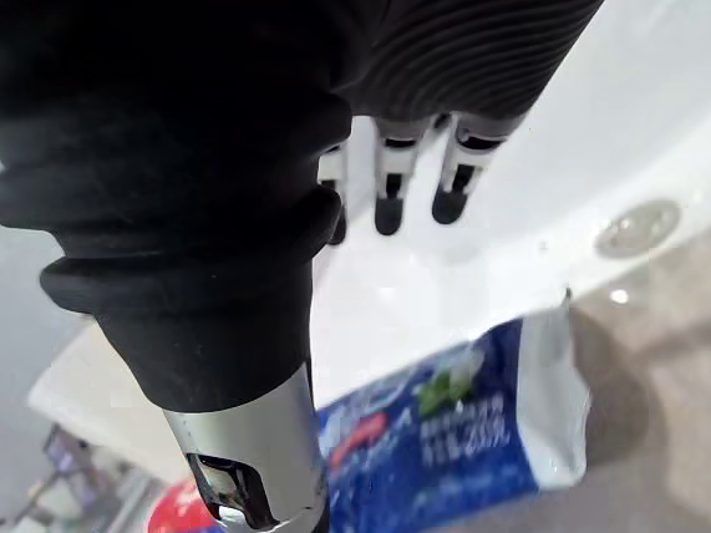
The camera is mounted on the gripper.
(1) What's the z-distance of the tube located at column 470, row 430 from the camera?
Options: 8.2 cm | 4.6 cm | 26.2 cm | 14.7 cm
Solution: 14.7 cm
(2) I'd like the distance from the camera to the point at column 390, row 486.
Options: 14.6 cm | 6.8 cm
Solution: 14.6 cm
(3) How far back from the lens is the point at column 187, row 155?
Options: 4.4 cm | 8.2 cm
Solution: 4.4 cm
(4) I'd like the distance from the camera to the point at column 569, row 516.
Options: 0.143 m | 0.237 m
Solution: 0.143 m
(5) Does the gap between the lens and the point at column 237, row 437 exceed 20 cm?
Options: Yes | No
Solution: No
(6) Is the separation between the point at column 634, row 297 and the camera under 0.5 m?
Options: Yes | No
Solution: Yes
